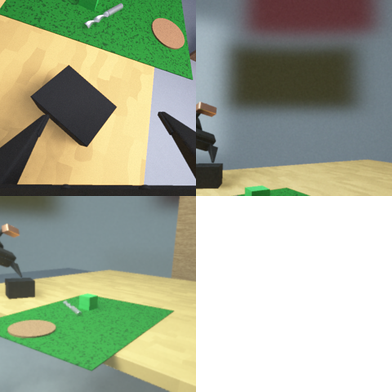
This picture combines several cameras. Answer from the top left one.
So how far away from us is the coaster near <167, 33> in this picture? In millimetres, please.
316 millimetres
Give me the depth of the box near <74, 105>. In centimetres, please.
13.9 centimetres
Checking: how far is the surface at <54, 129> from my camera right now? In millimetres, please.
176 millimetres
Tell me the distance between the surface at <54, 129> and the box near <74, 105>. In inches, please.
2.5 inches
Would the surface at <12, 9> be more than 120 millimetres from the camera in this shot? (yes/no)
Yes
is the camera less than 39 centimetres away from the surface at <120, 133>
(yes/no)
Yes
